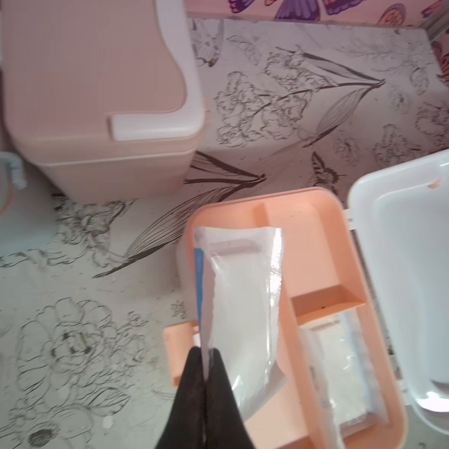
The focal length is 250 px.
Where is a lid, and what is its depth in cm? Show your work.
Location: (101, 83)
Edges: (4, 83), (196, 72)
Apparent size = sqrt((196 - 4)**2 + (83 - 72)**2) = 192 px
Actual size ~ 14.3 cm
Depth = focal length * actual size / apparent size = 250 * 14.3 / 192 = 18.6 cm
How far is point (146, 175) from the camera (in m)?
0.25
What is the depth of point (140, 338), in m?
0.30
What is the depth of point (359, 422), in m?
0.21
